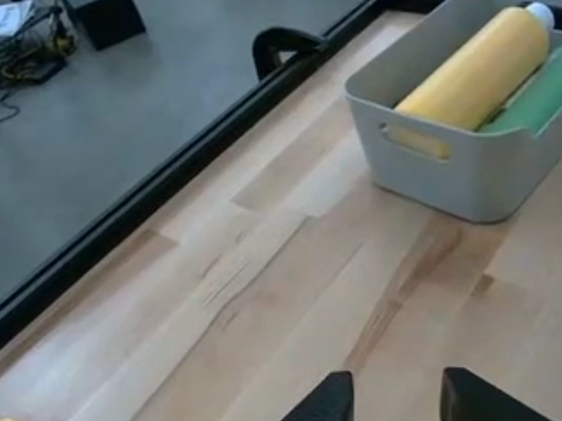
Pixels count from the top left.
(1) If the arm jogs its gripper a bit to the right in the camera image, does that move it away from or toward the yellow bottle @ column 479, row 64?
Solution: toward
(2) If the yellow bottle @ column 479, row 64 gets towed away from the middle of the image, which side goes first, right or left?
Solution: right
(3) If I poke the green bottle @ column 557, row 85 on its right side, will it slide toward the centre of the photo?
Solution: yes
